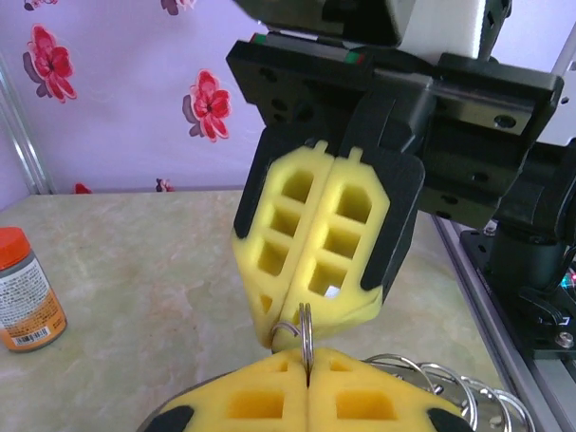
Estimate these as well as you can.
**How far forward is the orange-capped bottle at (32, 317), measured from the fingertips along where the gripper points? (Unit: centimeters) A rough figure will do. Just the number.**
18

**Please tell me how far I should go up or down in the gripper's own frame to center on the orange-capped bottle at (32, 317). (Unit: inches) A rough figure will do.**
down by 6

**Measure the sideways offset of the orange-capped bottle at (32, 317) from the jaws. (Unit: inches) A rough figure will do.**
left by 10

